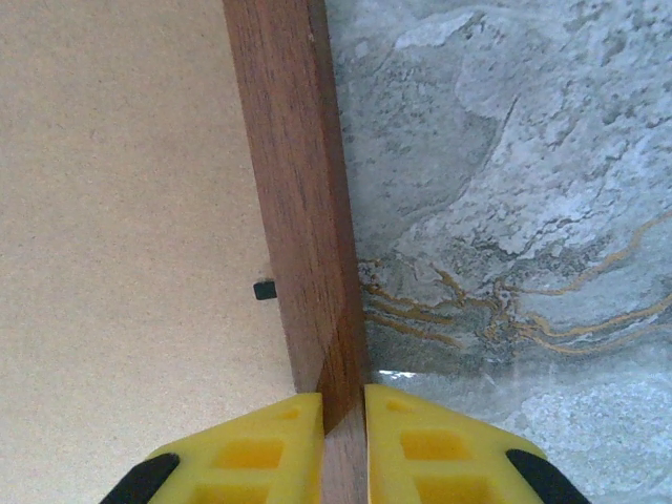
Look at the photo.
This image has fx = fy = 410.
Looking at this photo, is the spot at (280, 415) or the spot at (30, 165) farther from where the picture was taken? Format: JSON
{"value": "spot at (30, 165)"}

Need the farther of the spot at (59, 470) and the spot at (154, 147) from the camera. Format: JSON
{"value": "spot at (59, 470)"}

Tell me the distance between the camera and the spot at (593, 217). Measure in centimeters. Round it. Format: JSON
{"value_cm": 8}

Depth of the spot at (439, 200) from the viewer in centimeters? Round it. Format: JSON
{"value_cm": 9}

Looking at this photo, what's the depth of the spot at (500, 81) in centimeters? Round it. Format: JSON
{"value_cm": 8}

